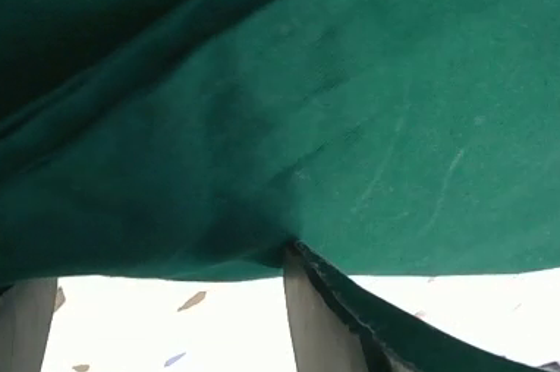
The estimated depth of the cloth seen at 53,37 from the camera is 10.4 cm.
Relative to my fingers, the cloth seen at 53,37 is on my left.
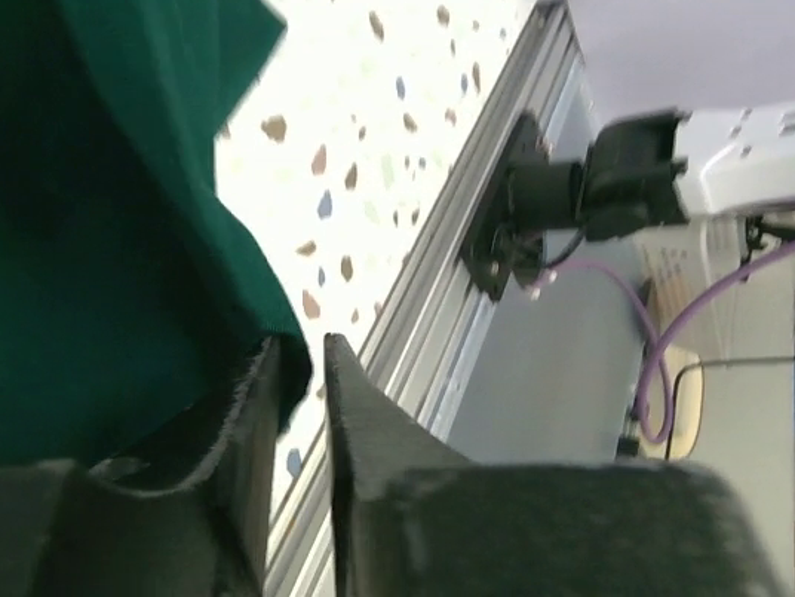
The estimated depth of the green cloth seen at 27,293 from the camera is 18.3 cm.
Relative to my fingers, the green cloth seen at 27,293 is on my left.
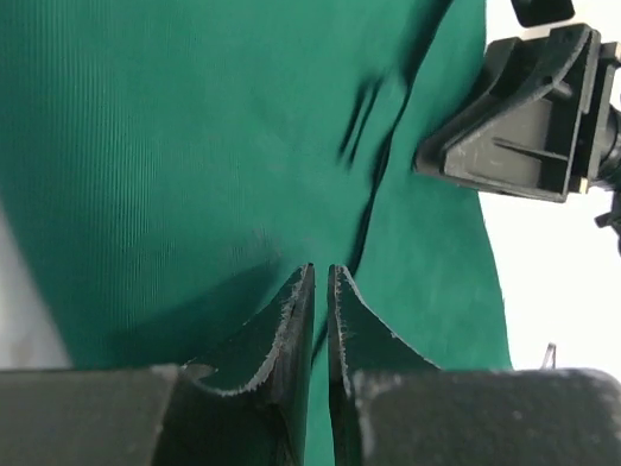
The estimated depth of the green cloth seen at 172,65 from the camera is 12.1 cm.
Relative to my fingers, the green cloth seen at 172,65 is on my left.
